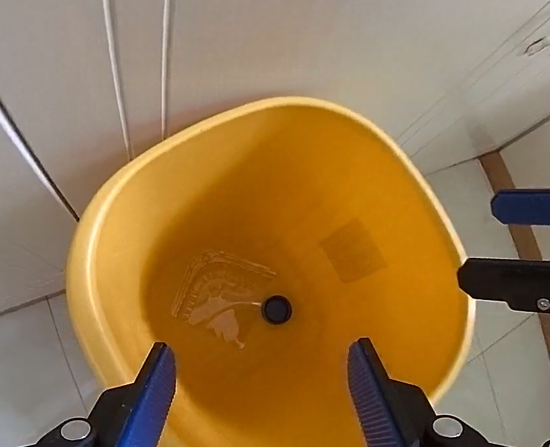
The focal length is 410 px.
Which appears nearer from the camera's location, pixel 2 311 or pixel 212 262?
pixel 212 262

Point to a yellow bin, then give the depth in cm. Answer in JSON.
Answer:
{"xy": [108, 237], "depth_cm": 21.4}

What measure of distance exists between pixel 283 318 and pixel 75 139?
0.284 metres

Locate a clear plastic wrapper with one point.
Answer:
(217,293)

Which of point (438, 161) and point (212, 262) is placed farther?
point (438, 161)

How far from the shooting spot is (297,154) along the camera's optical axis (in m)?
0.296

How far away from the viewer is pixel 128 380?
6.96 inches

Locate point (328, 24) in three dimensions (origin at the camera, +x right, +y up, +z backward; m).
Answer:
(0.029, 0.105, -0.194)

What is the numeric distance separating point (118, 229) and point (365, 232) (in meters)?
0.187

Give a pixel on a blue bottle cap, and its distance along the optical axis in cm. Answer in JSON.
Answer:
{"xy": [276, 308], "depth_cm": 41.8}

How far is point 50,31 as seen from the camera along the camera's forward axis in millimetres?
127

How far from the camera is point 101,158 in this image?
9.65 inches

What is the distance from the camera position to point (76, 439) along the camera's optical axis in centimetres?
6.7

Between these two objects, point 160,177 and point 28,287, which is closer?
point 160,177

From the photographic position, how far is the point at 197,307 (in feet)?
1.283

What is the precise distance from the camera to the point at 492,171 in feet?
2.917

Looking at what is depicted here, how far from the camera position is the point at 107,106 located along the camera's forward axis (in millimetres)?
195

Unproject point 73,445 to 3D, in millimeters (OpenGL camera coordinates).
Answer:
(-40, -44, -65)

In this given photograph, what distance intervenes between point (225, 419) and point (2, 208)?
245 mm

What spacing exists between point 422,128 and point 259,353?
0.310 m
